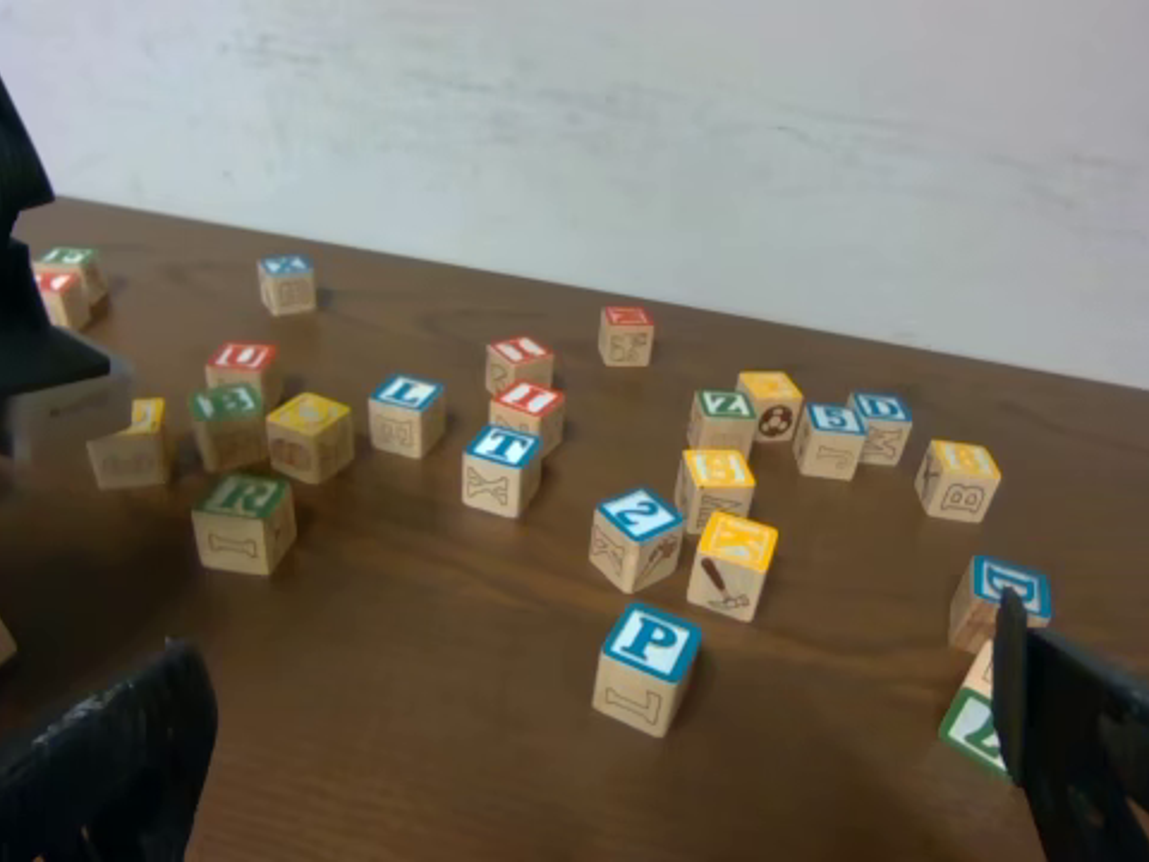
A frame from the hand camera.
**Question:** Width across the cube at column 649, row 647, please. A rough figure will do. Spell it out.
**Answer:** three centimetres

